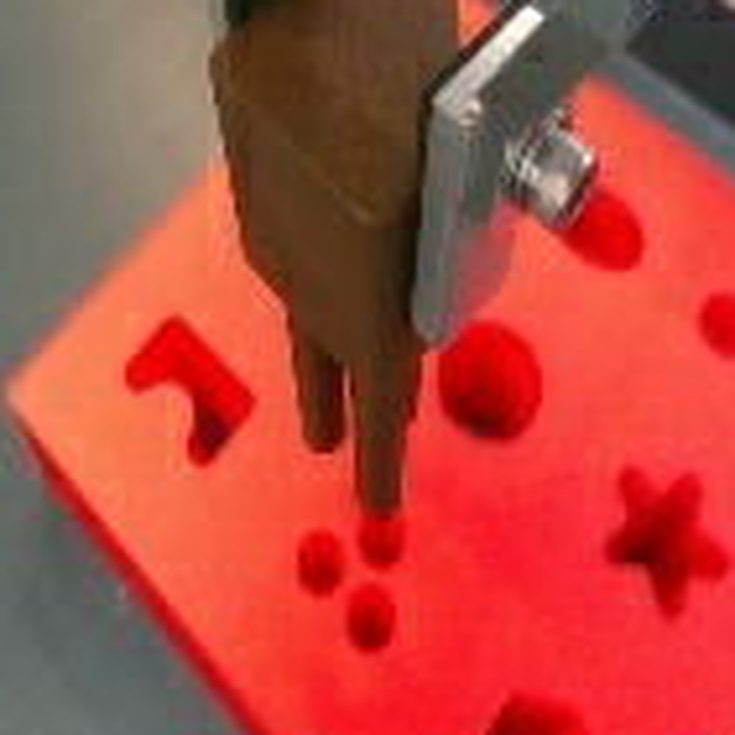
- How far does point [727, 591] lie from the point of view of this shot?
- 25.5 centimeters
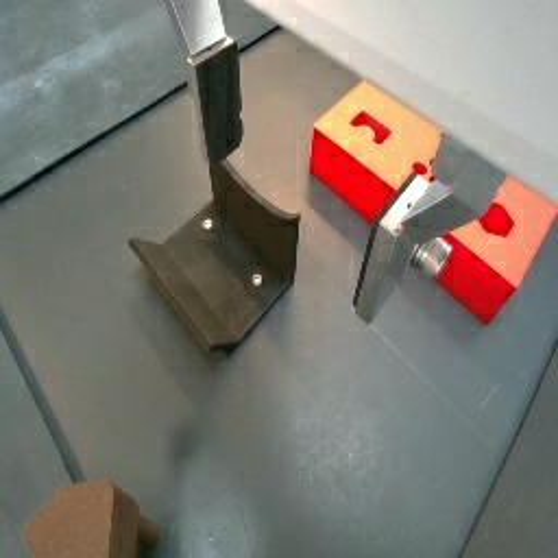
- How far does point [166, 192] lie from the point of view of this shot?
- 39.8 centimeters
